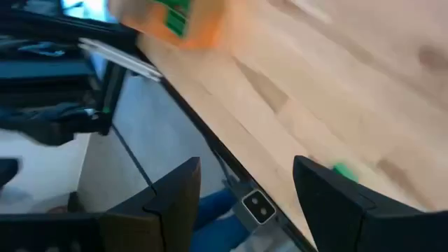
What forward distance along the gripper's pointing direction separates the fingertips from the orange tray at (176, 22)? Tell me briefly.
Approx. 323 mm.

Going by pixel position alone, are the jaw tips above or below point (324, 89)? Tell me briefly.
In the picture, the jaw tips are below point (324, 89).

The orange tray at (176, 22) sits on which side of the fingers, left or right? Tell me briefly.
From what I can see, left.

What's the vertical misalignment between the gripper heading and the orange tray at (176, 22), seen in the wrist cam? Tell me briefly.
86 mm up in the tool frame.

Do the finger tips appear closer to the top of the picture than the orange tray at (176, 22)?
No.

